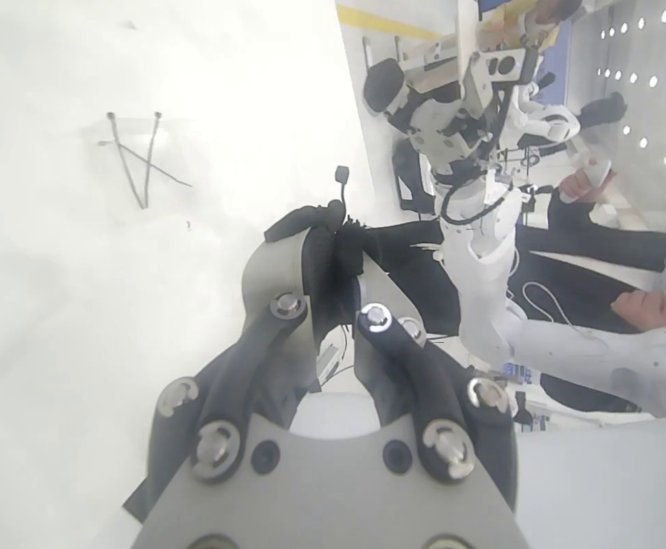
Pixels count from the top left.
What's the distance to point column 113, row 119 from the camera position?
28.5 cm

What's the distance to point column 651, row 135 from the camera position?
464.9 cm

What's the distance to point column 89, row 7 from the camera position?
25.7 cm

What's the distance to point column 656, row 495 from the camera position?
26.4 cm

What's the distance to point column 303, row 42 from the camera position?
50.4 cm

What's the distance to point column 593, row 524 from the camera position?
26.9 cm

